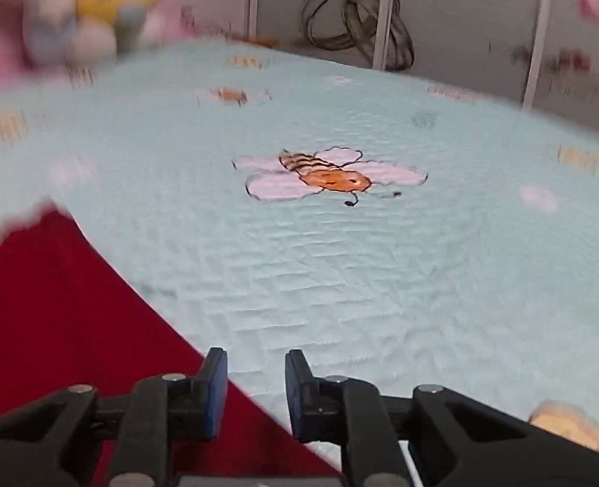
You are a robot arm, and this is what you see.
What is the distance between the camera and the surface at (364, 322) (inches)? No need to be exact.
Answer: 10
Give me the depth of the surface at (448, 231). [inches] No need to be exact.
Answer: 14
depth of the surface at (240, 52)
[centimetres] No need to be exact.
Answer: 114
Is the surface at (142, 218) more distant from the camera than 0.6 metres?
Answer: Nope.
